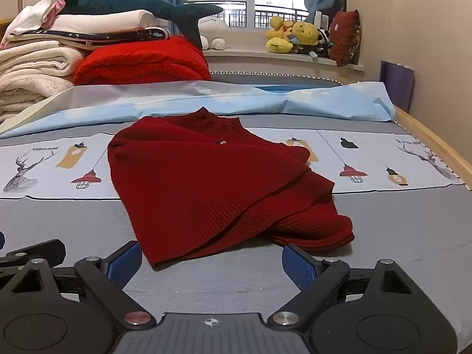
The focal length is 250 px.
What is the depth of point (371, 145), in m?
0.655
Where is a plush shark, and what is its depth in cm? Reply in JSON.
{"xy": [134, 4], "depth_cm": 90.5}
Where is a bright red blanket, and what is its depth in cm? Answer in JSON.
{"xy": [144, 62], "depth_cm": 85.7}
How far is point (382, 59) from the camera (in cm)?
114.5
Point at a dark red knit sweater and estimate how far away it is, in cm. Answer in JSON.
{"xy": [211, 183], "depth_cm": 42.1}
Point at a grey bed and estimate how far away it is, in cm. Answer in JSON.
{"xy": [30, 220], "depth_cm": 41.2}
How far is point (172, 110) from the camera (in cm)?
83.4
